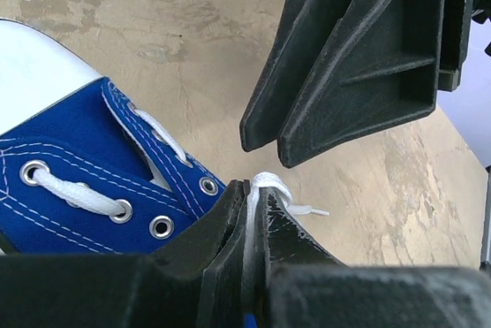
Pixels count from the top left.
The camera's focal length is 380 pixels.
- If the photo were a map with north at the top, would the white toe cap at column 4, row 72 be south of the shoe?
[A] no
[B] yes
- A
- In a 180-degree rotated copy of this photo, is the gripper to the right of the white toe cap at column 4, row 72?
[A] yes
[B] no
- B
- If this photo were flipped upside down, would the white toe cap at column 4, row 72 appear above the shoe?
[A] no
[B] yes
- A
- On a round trip from its current spot to the shoe and back, does the gripper's return leg head left in the camera view?
[A] no
[B] yes
- A
